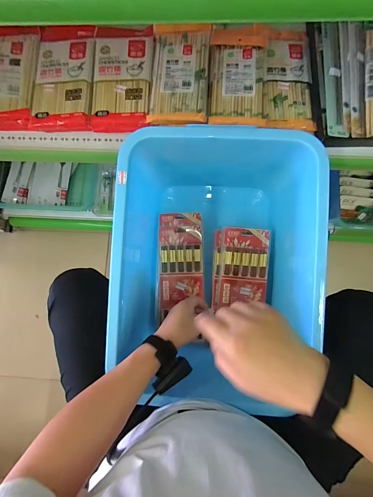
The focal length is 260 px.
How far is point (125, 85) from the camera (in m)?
0.544
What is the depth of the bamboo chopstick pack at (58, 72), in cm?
56.3
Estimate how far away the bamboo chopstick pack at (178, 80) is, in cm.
54.1
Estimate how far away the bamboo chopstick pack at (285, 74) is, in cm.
54.9
